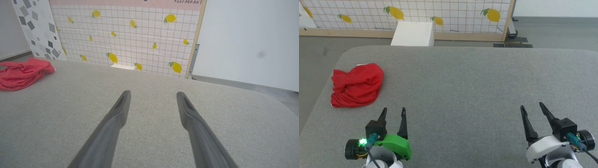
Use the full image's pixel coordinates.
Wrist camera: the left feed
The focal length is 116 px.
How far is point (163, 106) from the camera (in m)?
0.316
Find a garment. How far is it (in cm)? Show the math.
Location: (23, 72)
Endpoints: (25, 61), (28, 86)
Size in the image = √((28 - 25)² + (86 - 61)²) = 25 px
Physical size ≈ 8.4 cm
Distance = focal length · physical size / size in the image = 116 · 8.4 / 25 = 39.0 cm
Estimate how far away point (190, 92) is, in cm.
37.9
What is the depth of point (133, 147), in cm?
22.4
